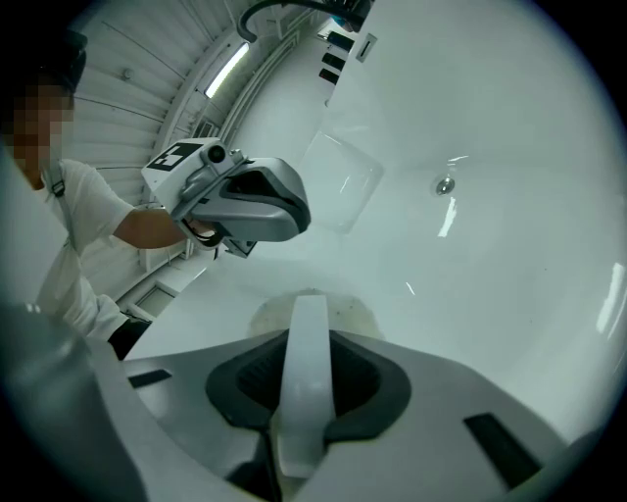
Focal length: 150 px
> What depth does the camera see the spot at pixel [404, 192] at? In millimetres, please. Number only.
535
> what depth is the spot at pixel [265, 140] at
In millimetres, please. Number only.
2609
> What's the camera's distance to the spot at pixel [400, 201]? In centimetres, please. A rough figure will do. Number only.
54
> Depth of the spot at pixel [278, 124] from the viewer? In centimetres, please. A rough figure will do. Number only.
247
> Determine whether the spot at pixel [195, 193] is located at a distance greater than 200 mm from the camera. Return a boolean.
false
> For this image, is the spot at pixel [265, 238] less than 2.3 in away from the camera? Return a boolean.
false
